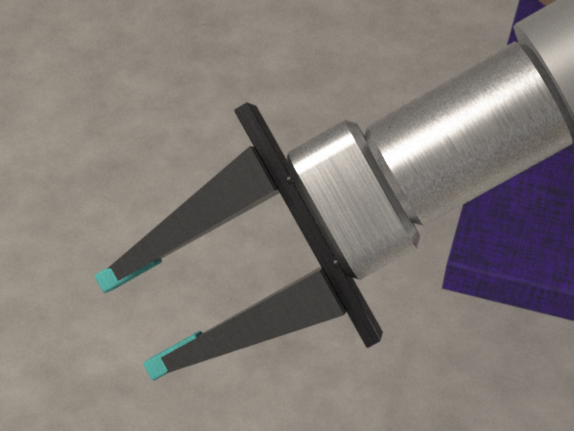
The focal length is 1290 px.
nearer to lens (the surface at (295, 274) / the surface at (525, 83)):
surface at (525, 83)
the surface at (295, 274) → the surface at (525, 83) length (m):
1.30
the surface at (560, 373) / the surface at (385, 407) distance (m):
0.23
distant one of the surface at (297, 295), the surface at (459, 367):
surface at (459, 367)
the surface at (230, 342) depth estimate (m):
0.46
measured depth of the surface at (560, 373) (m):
1.64
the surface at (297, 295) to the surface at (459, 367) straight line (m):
1.22
